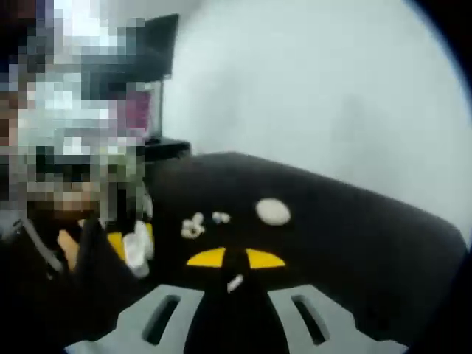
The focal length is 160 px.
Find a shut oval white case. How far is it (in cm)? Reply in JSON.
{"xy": [273, 212], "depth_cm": 24.1}
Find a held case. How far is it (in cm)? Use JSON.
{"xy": [136, 248], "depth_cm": 13.5}
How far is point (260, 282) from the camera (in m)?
0.066
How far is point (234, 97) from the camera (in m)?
0.779
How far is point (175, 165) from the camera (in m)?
0.582
